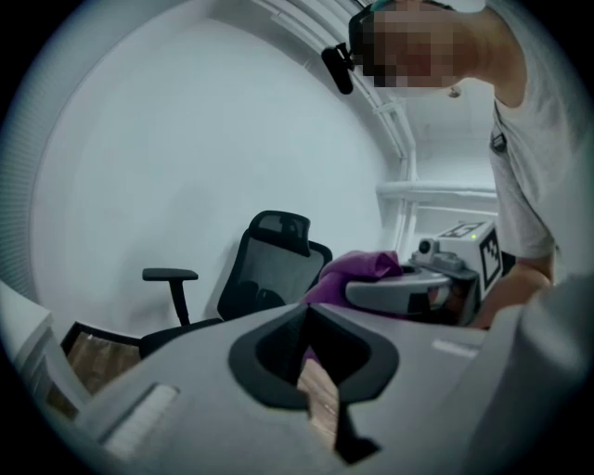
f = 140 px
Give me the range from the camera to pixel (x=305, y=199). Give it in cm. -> 117.2 cm.
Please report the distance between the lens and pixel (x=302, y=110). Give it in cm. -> 102.3 cm.
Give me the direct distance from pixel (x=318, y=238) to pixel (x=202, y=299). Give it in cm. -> 104.7 cm.
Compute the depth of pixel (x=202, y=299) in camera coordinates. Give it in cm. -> 76.1 cm.
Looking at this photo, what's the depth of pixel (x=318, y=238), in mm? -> 1307 mm.
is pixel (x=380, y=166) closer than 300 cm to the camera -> Yep.
